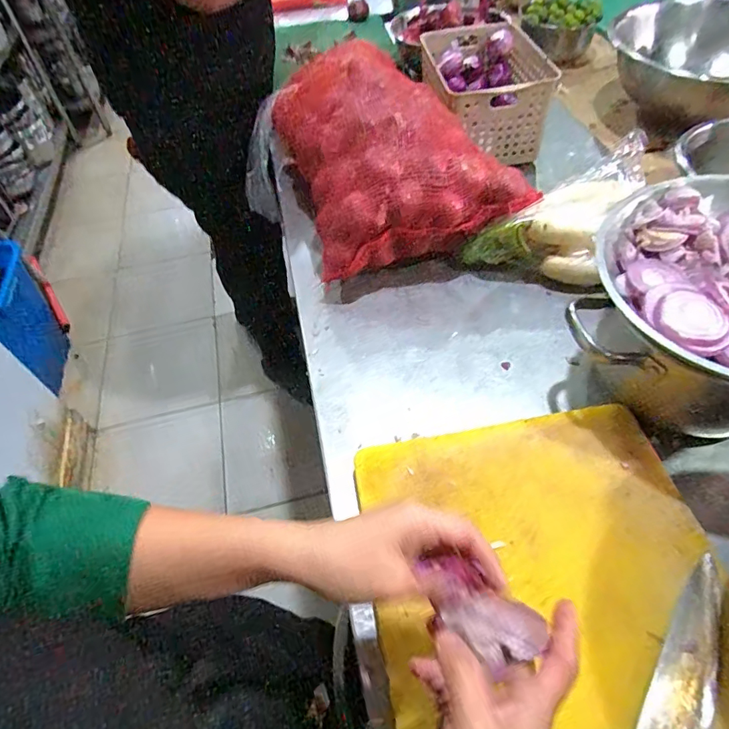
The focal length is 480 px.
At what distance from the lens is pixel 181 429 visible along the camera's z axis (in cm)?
166.2

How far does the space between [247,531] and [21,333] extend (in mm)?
1659

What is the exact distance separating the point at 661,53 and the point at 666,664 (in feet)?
3.784

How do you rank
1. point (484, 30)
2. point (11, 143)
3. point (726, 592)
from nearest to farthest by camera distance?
point (726, 592)
point (484, 30)
point (11, 143)

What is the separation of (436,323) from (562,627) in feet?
1.321

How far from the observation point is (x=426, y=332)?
63.6 centimetres

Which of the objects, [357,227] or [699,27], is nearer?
[357,227]

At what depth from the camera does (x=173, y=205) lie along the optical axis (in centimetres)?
218.6

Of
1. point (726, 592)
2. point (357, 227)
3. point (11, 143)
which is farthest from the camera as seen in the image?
point (11, 143)

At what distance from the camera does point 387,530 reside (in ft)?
1.013

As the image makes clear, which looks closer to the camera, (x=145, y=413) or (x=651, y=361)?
(x=651, y=361)

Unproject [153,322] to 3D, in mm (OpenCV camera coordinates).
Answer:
(-914, -181, 2088)

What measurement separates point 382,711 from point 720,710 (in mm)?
254

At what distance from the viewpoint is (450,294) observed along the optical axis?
68.4 centimetres

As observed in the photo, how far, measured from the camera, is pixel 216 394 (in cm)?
168.5

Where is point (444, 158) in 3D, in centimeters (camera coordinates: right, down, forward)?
(10.5, -27.0, 63.2)

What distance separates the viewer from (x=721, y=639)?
0.386 metres

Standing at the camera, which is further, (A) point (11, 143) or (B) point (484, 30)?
(A) point (11, 143)

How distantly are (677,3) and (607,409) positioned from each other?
0.965 meters

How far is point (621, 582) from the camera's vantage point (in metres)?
0.414

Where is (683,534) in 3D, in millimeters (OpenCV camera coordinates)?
(289, 154, 435)

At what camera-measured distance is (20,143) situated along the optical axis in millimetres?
2243

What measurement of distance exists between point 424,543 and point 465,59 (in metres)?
0.944
